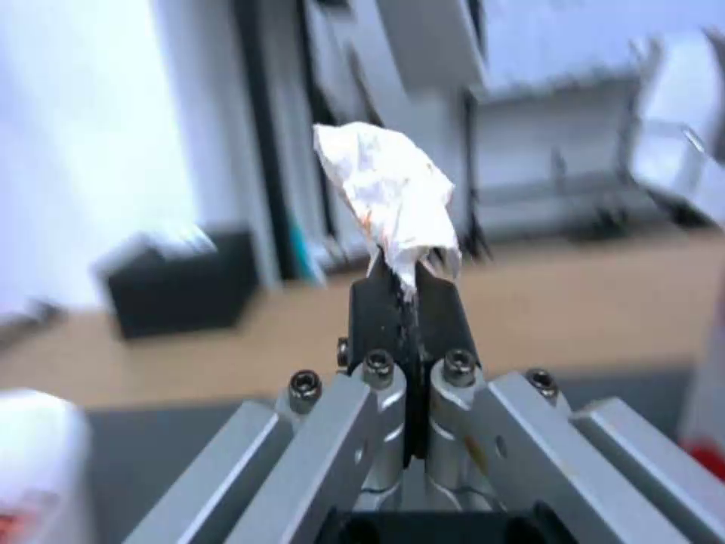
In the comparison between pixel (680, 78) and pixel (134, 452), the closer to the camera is pixel (134, 452).
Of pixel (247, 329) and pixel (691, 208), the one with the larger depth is pixel (691, 208).
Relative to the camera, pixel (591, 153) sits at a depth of 8.7 feet.
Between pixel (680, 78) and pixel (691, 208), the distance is 2.1 feet.
